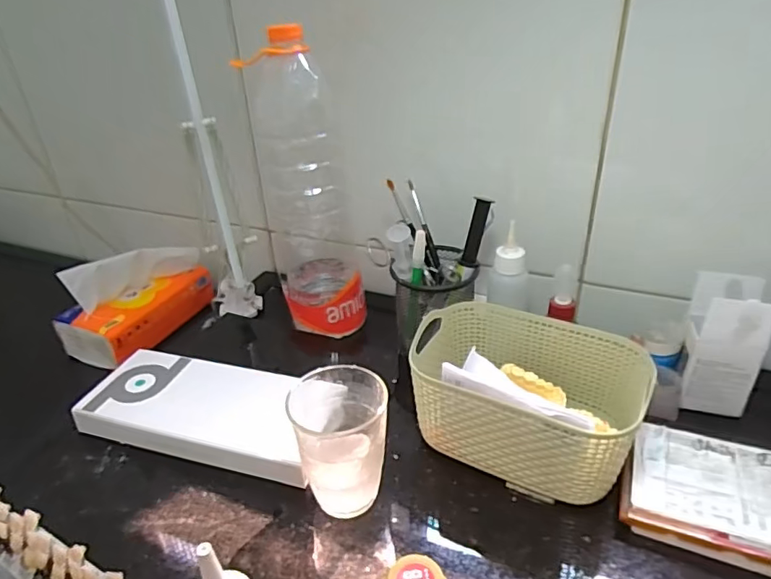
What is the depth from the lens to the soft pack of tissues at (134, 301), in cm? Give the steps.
Edge pixels: (53, 327), (214, 283)
Physical size across the line of sight ≈ 21.5 cm
Size in pixels = sqrt((214 - 53)^2 + (327 - 283)^2) = 167 px
Focal length ≈ 530 px
Distance from the camera = focal length * physical size / size in pixels = 530 * 21.5 / 167 = 68.2 cm
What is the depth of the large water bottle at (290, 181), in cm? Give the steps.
Edge pixels: (268, 25), (340, 339)
Physical size across the line of sight ≈ 33.8 cm
Size in pixels = sqrt((340 - 268)^2 + (339 - 25)^2) = 322 px
Distance from the camera = focal length * physical size / size in pixels = 530 * 33.8 / 322 = 55.6 cm
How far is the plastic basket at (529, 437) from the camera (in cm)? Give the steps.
Edge pixels: (409, 350), (640, 426)
Physical size across the line of sight ≈ 19.3 cm
Size in pixels = sqrt((640 - 409)^2 + (426 - 350)^2) = 243 px
Distance from the camera = focal length * physical size / size in pixels = 530 * 19.3 / 243 = 42.1 cm
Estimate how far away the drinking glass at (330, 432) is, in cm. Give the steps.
Edge pixels: (338, 364), (338, 518)
Physical size across the line of sight ≈ 10.9 cm
Size in pixels = 518 - 364 = 154 px
Distance from the camera = focal length * physical size / size in pixels = 530 * 10.9 / 154 = 37.5 cm
